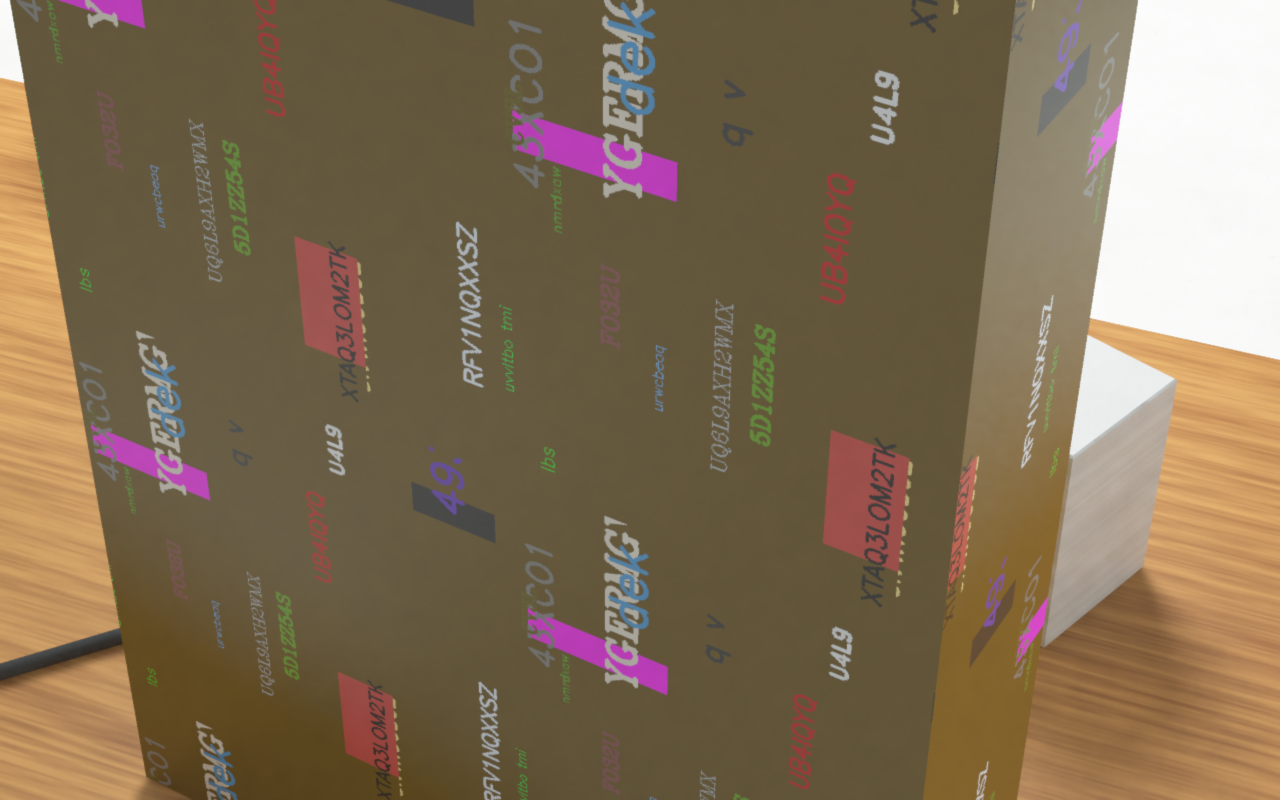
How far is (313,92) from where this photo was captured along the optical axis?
43.3 cm

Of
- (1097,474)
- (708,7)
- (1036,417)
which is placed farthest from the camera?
(1097,474)

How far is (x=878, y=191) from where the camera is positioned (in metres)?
0.38

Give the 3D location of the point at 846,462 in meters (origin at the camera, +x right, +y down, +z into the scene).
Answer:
(0.036, 0.011, 0.412)

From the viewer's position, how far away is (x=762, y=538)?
1.421ft

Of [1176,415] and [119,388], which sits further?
[1176,415]

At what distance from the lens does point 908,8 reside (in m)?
0.35

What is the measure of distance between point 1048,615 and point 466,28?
29.6 cm

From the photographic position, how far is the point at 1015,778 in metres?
0.51

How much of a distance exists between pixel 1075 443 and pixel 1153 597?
7.7cm

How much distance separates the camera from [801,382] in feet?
1.34

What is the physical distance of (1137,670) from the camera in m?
0.64

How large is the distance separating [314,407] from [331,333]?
0.02 m

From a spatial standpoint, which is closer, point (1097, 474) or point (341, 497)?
point (341, 497)

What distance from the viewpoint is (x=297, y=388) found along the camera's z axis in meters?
0.48

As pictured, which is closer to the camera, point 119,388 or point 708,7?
point 708,7

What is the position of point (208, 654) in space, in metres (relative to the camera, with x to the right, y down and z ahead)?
(-0.103, 0.060, 0.554)

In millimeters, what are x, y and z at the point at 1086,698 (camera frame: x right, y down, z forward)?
(120, 80, 626)

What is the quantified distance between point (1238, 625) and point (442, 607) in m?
0.26

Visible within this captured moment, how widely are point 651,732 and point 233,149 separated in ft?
0.48

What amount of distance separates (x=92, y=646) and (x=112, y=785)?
0.164 ft

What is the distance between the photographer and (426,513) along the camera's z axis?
482mm

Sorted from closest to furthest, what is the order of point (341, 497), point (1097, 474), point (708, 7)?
point (708, 7) < point (341, 497) < point (1097, 474)
